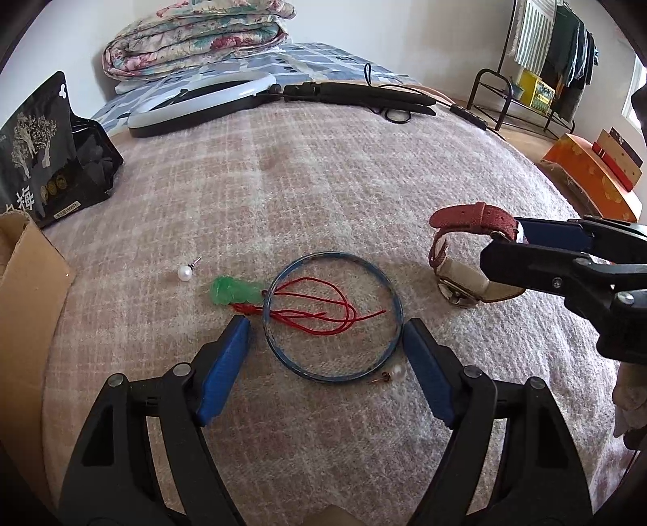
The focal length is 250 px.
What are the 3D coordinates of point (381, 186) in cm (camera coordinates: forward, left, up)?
(18.3, -4.4, 5.2)

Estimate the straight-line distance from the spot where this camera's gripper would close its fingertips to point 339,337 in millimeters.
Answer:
19

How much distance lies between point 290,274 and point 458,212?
9.3 centimetres

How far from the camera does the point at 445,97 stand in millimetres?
402

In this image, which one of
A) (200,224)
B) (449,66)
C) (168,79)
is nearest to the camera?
(200,224)

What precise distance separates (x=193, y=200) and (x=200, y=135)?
0.121m

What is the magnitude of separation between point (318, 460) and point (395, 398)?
0.147 feet

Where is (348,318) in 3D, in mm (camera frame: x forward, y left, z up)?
(118, -12, -31)

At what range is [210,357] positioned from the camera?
79 mm

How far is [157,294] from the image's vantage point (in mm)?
120

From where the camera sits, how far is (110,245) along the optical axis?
138 millimetres

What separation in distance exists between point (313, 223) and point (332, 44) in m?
1.503

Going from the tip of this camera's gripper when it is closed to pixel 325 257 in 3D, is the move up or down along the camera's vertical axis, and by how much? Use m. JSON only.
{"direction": "up", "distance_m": 0.034}

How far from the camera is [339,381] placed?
0.325ft

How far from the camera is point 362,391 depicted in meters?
0.099

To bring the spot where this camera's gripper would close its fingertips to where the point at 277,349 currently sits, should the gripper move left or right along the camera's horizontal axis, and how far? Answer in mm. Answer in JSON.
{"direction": "left", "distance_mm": 21}

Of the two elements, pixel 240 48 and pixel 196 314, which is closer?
pixel 196 314

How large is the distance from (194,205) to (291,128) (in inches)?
5.40

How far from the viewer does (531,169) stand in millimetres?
240

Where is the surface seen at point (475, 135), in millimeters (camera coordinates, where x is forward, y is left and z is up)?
(273, -211, 167)

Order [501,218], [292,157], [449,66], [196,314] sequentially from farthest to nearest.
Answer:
[449,66], [292,157], [196,314], [501,218]

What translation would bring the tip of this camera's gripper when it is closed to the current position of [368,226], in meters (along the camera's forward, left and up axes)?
(0.026, -0.028, 0.053)

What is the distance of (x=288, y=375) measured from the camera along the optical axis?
0.102 m

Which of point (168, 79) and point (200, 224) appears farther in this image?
point (168, 79)

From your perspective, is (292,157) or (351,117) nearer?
(292,157)

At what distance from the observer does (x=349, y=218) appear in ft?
0.523

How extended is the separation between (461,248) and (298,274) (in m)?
0.109
